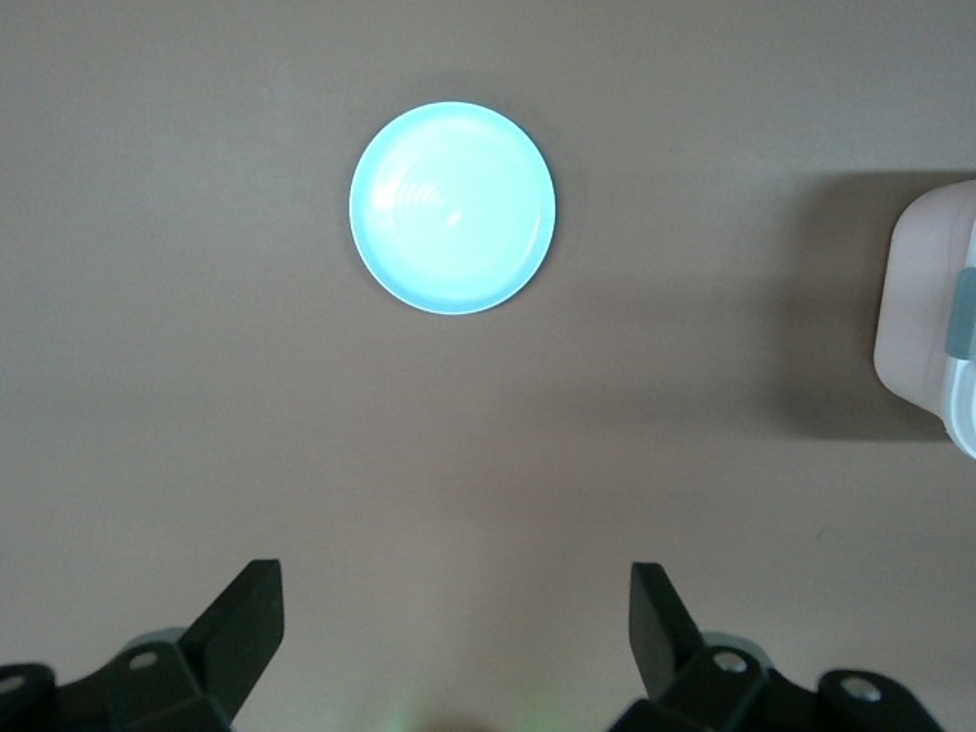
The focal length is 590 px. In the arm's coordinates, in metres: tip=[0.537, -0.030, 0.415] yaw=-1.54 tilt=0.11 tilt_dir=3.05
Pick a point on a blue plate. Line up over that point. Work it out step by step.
Blue plate: pixel (452, 197)
Spot straight below the gripper: (487, 353)
Error right in the picture ≈ -0.027 m
Error up in the picture ≈ 0.147 m
Picture right, in the arm's axes = (cos(yaw), sin(yaw)) = (cos(-1.54), sin(-1.54)) = (0.031, -1.000)
Picture up, in the arm's axes = (-sin(yaw), cos(yaw)) = (1.000, 0.031)
Move = error right × picture right + error up × picture up = -0.027 × (0.031, -1.000) + 0.147 × (1.000, 0.031) = (0.146, 0.032) m
Goal = tip + move = (0.537, -0.030) + (0.146, 0.032) = (0.683, 0.002) m
Distance to move = √(0.146² + 0.032²) = 0.149 m
Lined up already (within 0.02 m)? 0.149 ≥ 0.02, so no
